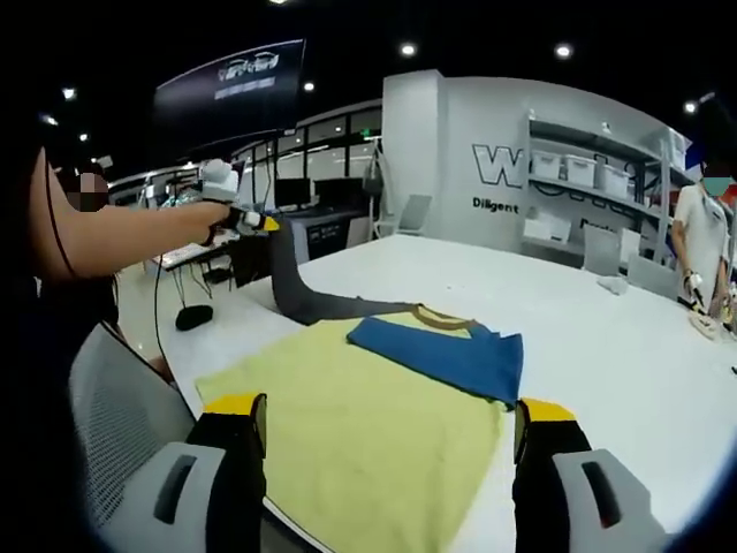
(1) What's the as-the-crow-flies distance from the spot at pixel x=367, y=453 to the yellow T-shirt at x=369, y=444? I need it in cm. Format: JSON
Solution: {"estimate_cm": 1.2}
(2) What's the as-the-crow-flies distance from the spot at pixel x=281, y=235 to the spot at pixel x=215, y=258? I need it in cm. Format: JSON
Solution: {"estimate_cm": 394.2}
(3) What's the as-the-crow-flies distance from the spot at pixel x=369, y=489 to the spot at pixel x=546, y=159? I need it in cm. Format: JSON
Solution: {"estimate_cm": 235.0}
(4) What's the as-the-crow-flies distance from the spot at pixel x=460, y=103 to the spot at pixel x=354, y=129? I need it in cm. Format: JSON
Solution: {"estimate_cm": 187.8}
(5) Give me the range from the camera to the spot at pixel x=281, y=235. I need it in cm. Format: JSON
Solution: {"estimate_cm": 44.9}
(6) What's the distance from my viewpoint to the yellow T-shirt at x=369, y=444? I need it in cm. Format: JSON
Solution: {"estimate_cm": 22.2}
